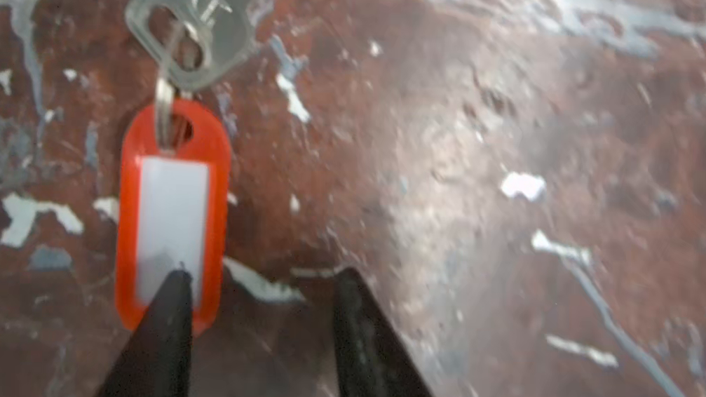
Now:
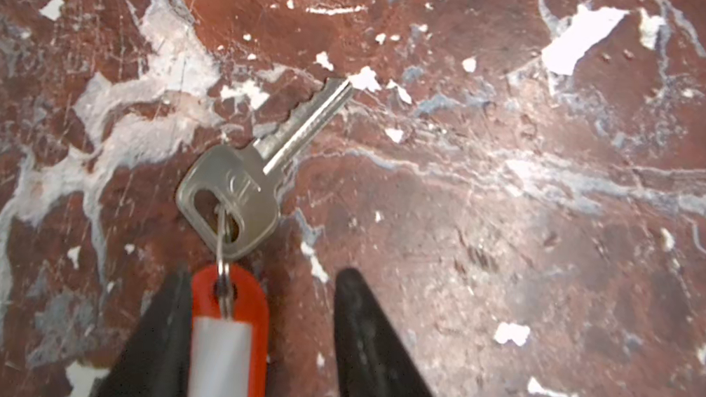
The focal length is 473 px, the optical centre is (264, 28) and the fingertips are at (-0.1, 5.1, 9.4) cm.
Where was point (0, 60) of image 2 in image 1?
out of view
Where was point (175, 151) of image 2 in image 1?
out of view
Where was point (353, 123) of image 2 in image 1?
out of view
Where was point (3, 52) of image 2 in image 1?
out of view
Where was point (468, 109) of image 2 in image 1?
out of view
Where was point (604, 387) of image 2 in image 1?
[621, 245]
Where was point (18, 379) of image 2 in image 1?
out of view
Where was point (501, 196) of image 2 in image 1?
[532, 29]
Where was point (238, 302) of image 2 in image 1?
[193, 141]
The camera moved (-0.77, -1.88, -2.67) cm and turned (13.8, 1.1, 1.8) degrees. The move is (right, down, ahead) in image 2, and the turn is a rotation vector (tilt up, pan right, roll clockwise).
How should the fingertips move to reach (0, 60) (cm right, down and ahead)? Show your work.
Same point in image 1: out of view, so can't triangulate
Depth ~ 12.9 cm
Right of the camera = (x - centre x) * depth / focal length = (0 - 264) * 12.9 / 473 = -7.2 cm
Down from the camera = (y - centre y) * depth / focal length = (60 - 28) * 12.9 / 473 = 0.9 cm
From the fingertips = (right, down, depth) - fingertips = (-7.2, 0.9, 12.9) - (-0.1, 5.1, 9.4) = (-7.1, -4.2, 3.5) cm
Between the fingers? no
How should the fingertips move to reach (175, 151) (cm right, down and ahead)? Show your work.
Same point in image 1: out of view, so can't triangulate
Depth ~ 12.5 cm
Right of the camera ~ -2.3 cm
Down from the camera ~ 3.0 cm
From the fingertips = (right, down, depth) - fingertips = (-2.3, 3.0, 12.5) - (-0.1, 5.1, 9.4) = (-2.2, -2.1, 3.1) cm
Between the fingers? no
